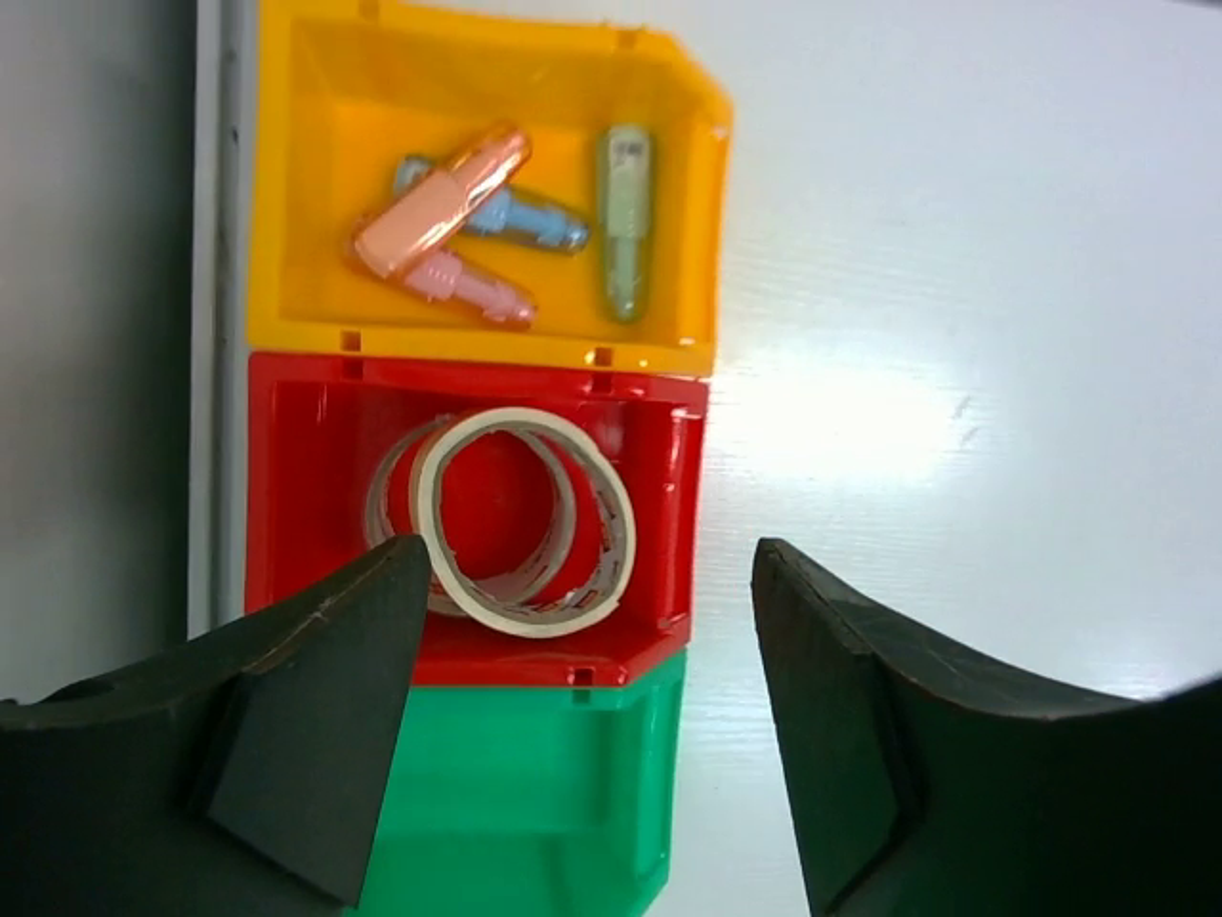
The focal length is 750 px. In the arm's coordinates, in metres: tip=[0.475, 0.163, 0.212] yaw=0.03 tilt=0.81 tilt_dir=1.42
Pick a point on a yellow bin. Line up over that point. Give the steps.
Yellow bin: pixel (367, 81)
Spot straight below the gripper: (526, 467)
Error right in the picture ≈ -0.062 m
Error up in the picture ≈ 0.157 m
Picture right, in the arm's axes = (cos(yaw), sin(yaw)) = (cos(0.03), sin(0.03)) = (1.000, 0.030)
Picture up, in the arm's axes = (-sin(yaw), cos(yaw)) = (-0.030, 1.000)
Move = error right * picture right + error up * picture up = -0.062 * (1.000, 0.030) + 0.157 * (-0.030, 1.000) = (-0.067, 0.155) m
Target = tip + move = (0.475, 0.163) + (-0.067, 0.155) = (0.408, 0.318) m
Distance to move = sqrt((-0.067)^2 + 0.155^2) = 0.169 m
Lined up before the move (within 0.02 m)? 0.169 >= 0.02, so no
